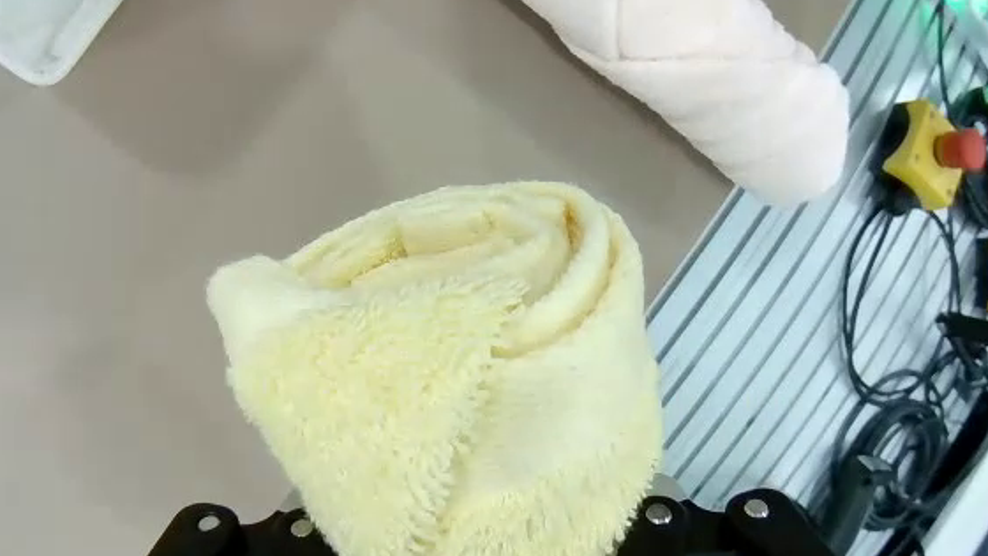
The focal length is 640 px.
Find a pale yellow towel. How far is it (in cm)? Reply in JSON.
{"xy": [463, 378], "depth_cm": 9.3}
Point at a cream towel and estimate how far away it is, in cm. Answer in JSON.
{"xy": [655, 6], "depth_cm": 25.0}
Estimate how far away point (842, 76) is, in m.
0.51
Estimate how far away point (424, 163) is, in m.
0.30
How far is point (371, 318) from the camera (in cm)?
9.9
